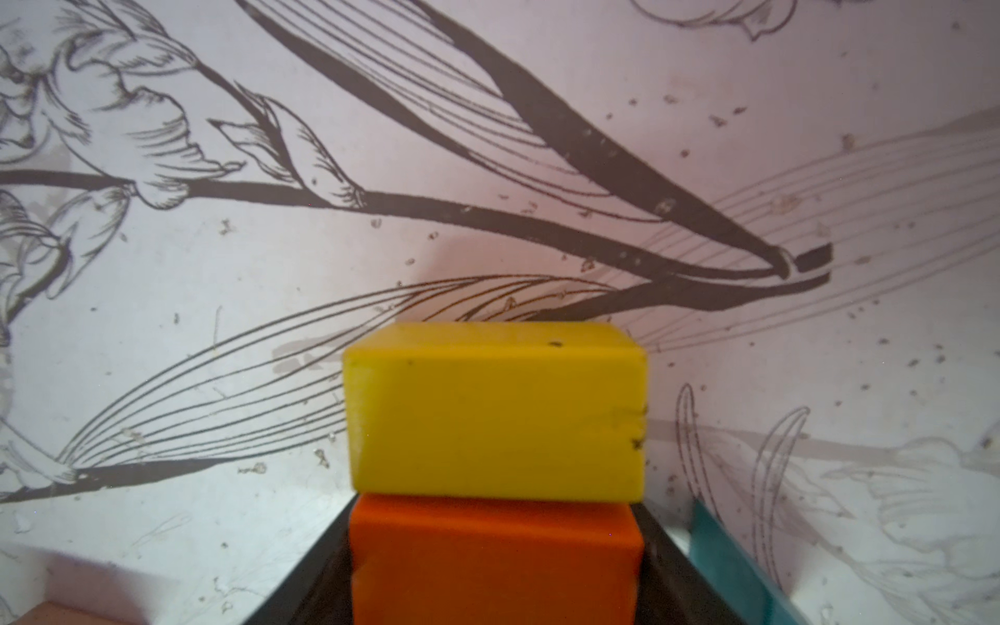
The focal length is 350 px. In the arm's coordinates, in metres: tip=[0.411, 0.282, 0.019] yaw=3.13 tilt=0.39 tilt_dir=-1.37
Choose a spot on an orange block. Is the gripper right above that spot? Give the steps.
Orange block: at (495, 558)
Where the gripper would land: (492, 507)
Gap right in the image ≈ 0.002 m
Gap up in the image ≈ 0.006 m (as if seen from straight overhead; perspective puts the point's pixel below the landing spot)
Image right, in the arm's axes = (cos(yaw), sin(yaw)) = (cos(3.13), sin(3.13)) = (-1.000, 0.012)
Image up, in the arm's axes = (-sin(yaw), cos(yaw)) = (-0.012, -1.000)
Move = gap right × image right + gap up × image up = 0.002 × (-1.000, 0.012) + 0.006 × (-0.012, -1.000) = (-0.002, -0.006) m
Goal = tip + move = (0.411, 0.282) + (-0.002, -0.006) = (0.409, 0.276) m
Length of the move = √((-0.002)² + (-0.006)²) = 0.006 m
Lined up (within 0.02 m)? 0.006 < 0.02, so yes
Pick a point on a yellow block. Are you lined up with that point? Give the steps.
Yellow block: at (495, 412)
Where the gripper would land: (492, 507)
Gap right in the image ≈ 0.002 m
Gap up in the image ≈ 0.033 m
Image right, in the arm's axes = (cos(yaw), sin(yaw)) = (cos(3.13), sin(3.13)) = (-1.000, 0.012)
Image up, in the arm's axes = (-sin(yaw), cos(yaw)) = (-0.012, -1.000)
Move = gap right × image right + gap up × image up = 0.002 × (-1.000, 0.012) + 0.033 × (-0.012, -1.000) = (-0.002, -0.033) m
Goal = tip + move = (0.411, 0.282) + (-0.002, -0.033) = (0.409, 0.249) m
Length of the move = √((-0.002)² + (-0.033)²) = 0.033 m
Lined up (within 0.02 m)? 0.033 ≥ 0.02, so no
